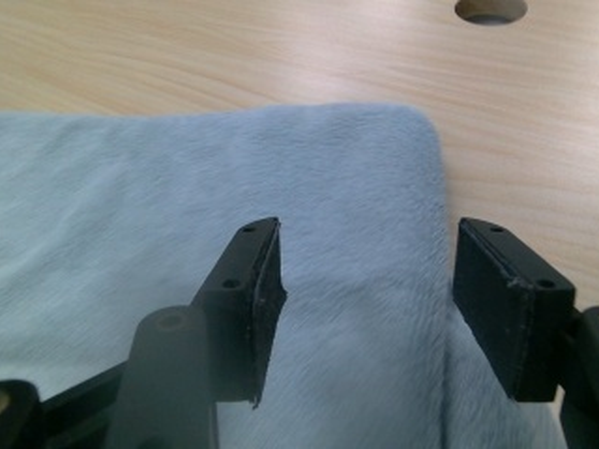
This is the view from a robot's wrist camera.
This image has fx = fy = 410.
**Question:** Tell me the distance from the viewpoint to the spot at <62, 17>. Tell me briefly.
**Answer:** Approximately 38.0 centimeters.

**Question:** What's the z-distance of the spot at <472, 171> from the camera? Tell me briefly.
**Answer:** 19.7 centimeters.

**Question:** quick check: the spot at <343, 70> or the spot at <581, 345> closer to cam? Tell me briefly.
**Answer:** I'd say the spot at <581, 345>.

**Question:** If I'm looking through this camera, how far away is the spot at <223, 92>? Tell me briefly.
**Answer:** Looks like 27.2 centimeters.

